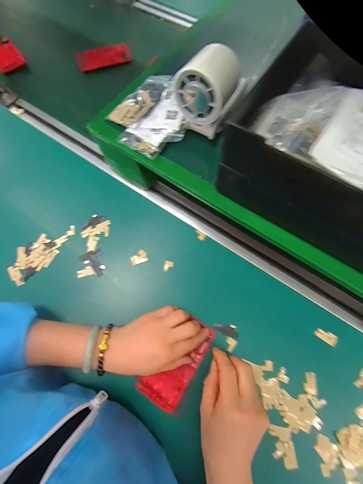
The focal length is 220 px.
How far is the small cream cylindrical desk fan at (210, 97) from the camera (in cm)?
26.8
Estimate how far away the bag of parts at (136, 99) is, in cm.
33.1
